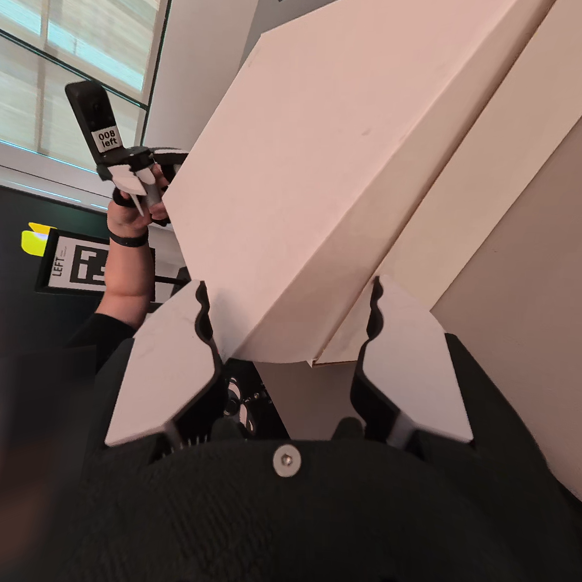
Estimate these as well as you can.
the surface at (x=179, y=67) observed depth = 86 inches
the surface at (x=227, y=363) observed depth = 19 inches
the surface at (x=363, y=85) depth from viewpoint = 5 inches
